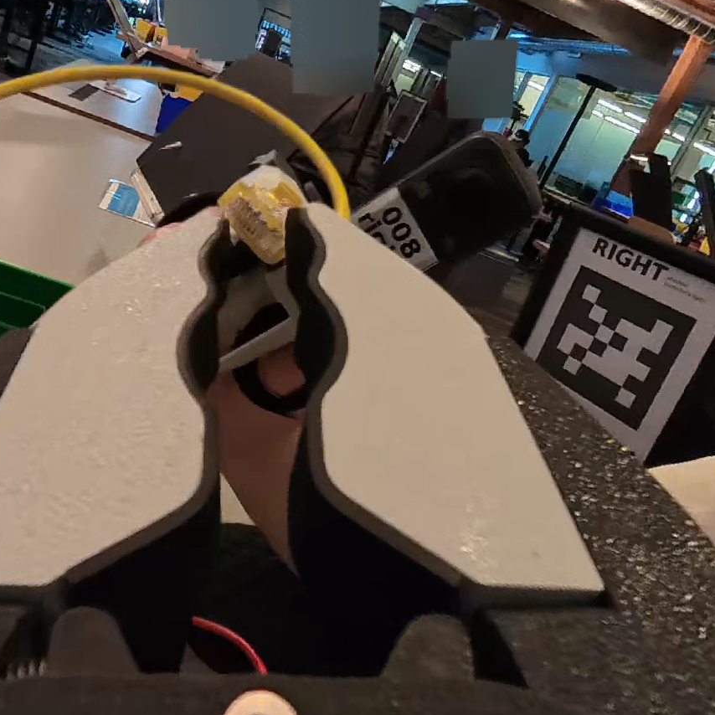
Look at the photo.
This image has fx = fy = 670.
Which has the larger distance to the camera, point column 491, row 209 or point column 363, row 702?
Point column 491, row 209.

farther from camera: point column 537, row 685 or point column 562, row 228?
Point column 562, row 228.

depth from camera for point column 513, row 218
~11.1 in.

